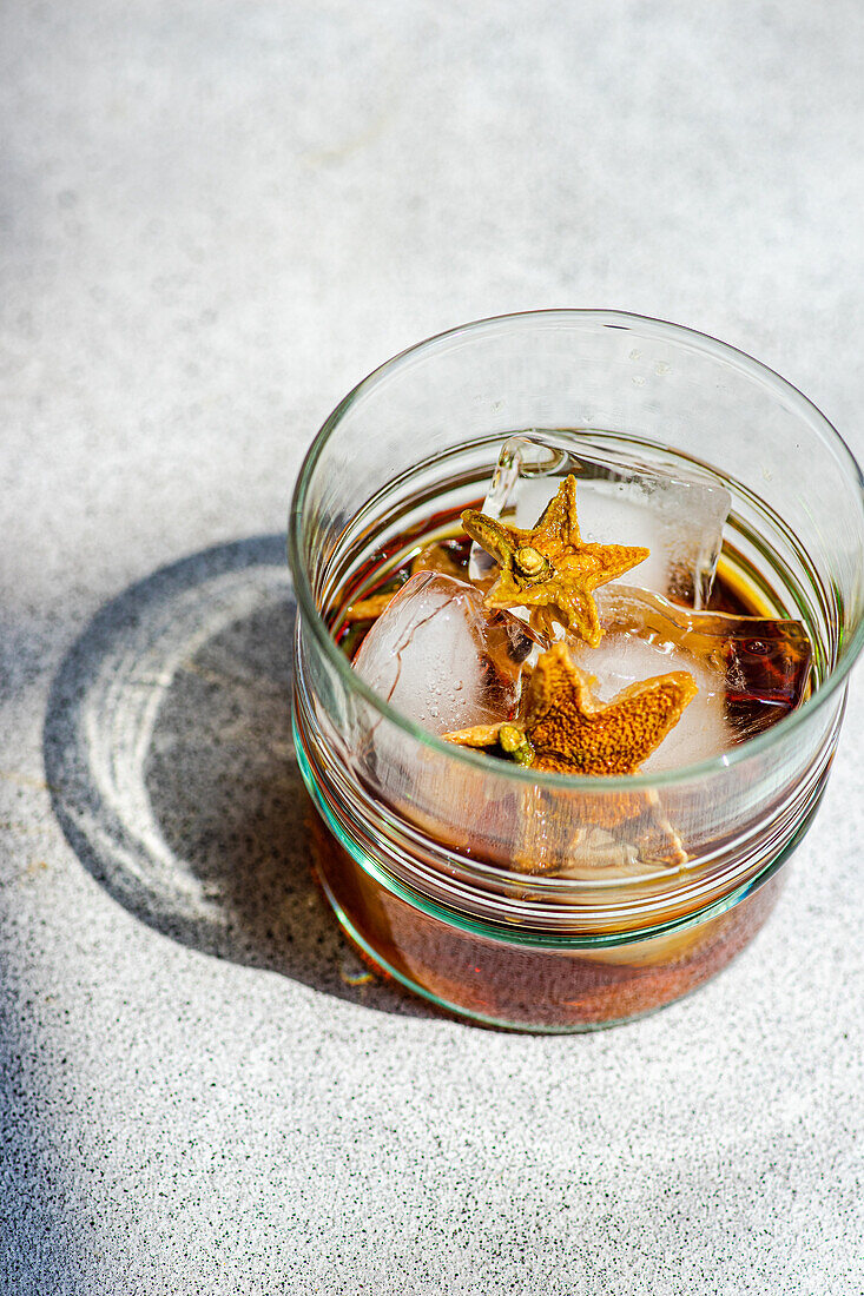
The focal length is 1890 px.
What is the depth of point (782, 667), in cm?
28.4
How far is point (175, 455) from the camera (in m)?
0.370
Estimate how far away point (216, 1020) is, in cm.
30.7
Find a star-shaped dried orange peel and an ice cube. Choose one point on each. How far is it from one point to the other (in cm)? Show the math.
Star-shaped dried orange peel: at (584, 721), depth ≈ 26.3 cm
Ice cube: at (615, 508), depth ≈ 30.1 cm
Offset across the image ≈ 3.3 cm
Depth offset = 30.1 - 26.3 = 3.8 cm
Total distance = √(offset across the image² + depth offset²) = √(3.3² + 3.8²) = 5.0 cm
